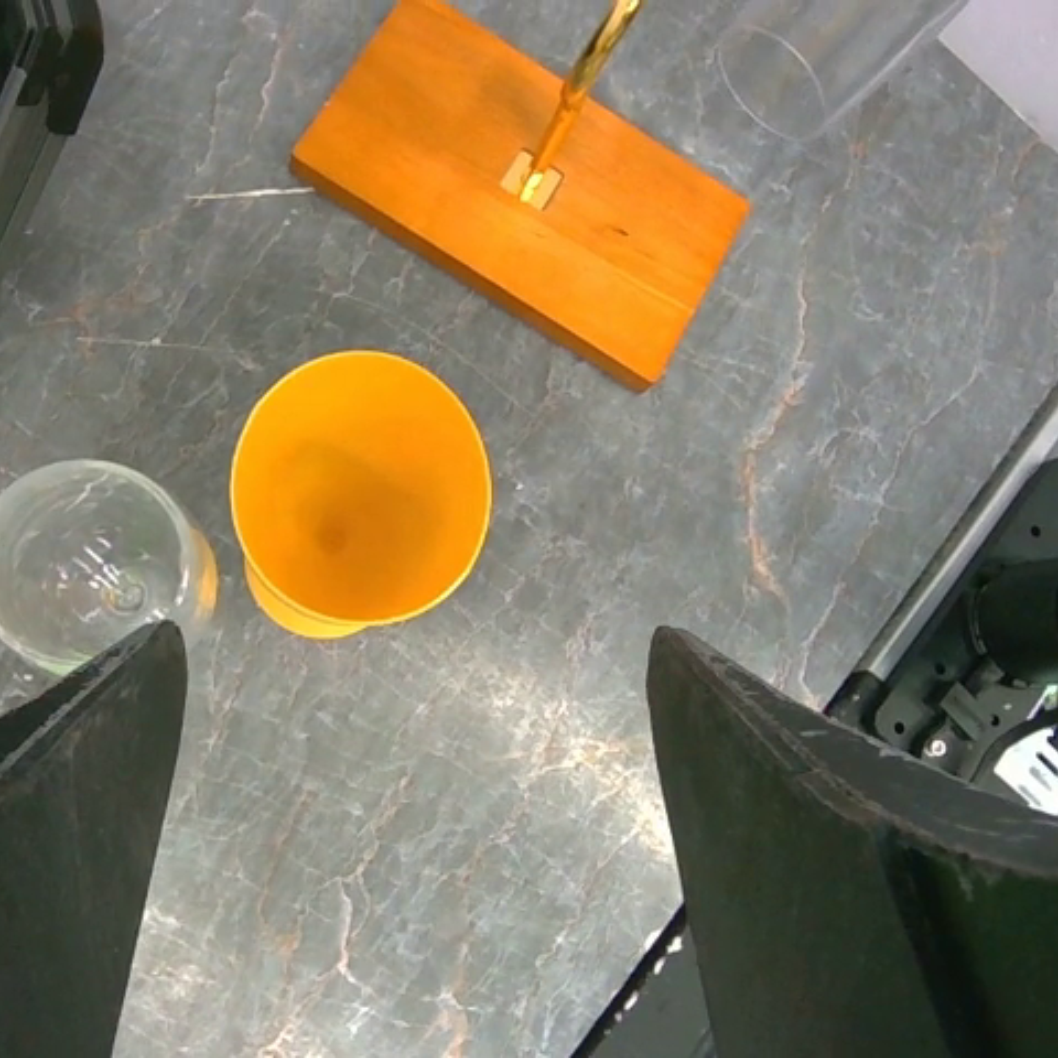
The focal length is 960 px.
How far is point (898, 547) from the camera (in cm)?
50.9
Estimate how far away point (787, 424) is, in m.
0.508
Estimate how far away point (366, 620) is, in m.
0.288
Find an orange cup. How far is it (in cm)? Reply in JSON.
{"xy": [358, 463], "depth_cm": 33.3}
